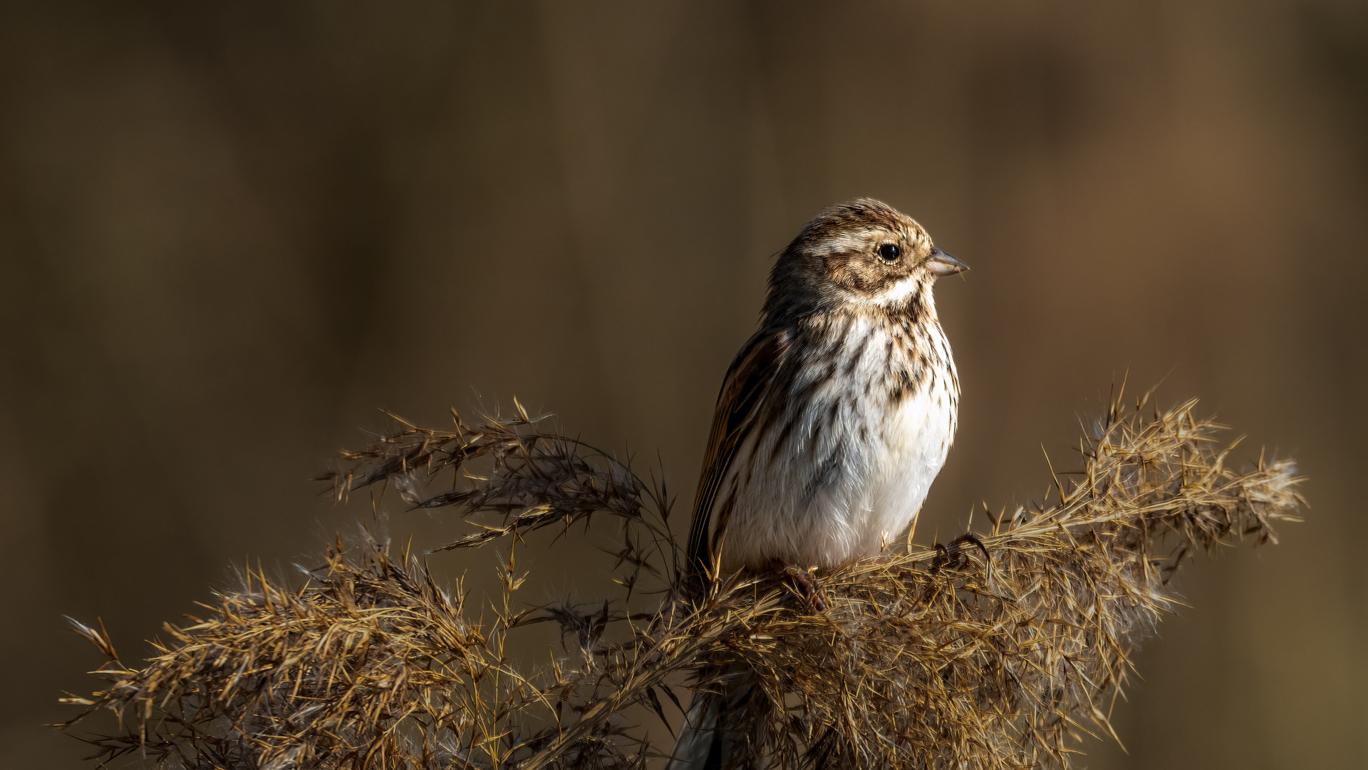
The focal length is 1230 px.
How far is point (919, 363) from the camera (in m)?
0.30
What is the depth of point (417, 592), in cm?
19.8
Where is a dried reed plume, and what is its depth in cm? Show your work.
Position in the image: (821, 680)
Endpoints: (74, 699), (1290, 517)
Apparent size = √((1290 − 74)² + (699 − 517)²) = 1230 px
Real size ≈ 20.5 cm
Depth = focal length × real size / apparent size = 1230 × 20.5 / 1230 = 20.5 cm
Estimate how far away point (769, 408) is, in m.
0.30
